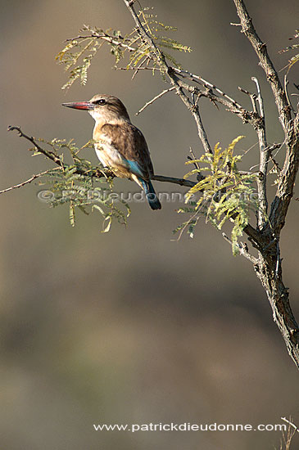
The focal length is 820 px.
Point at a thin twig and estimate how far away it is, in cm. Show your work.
Pixel: (263, 160)
Edges: (255, 77), (261, 227)
Span in pixels = √((261 − 255)² + (227 − 77)²) = 150 px
Real span ≈ 18.7 cm
Depth = focal length × real span / span in pixels = 820 × 18.7 / 150 = 102.2 cm
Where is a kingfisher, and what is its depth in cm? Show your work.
Pixel: (120, 142)
Edges: (92, 96), (160, 209)
Span in pixels = √((160 − 92)² + (209 − 96)²) = 132 px
Real span ≈ 20.6 cm
Depth = focal length × real span / span in pixels = 820 × 20.6 / 132 = 128.0 cm
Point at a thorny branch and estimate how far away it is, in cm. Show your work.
Pixel: (82, 169)
Edges: (8, 130), (195, 184)
Span in pixels = √((195 − 8)² + (184 − 130)²) = 195 px
Real span ≈ 23.8 cm
Depth = focal length × real span / span in pixels = 820 × 23.8 / 195 = 100.1 cm
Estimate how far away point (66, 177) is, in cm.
97.4
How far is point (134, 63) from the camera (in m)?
1.048
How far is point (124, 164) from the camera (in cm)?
125.8
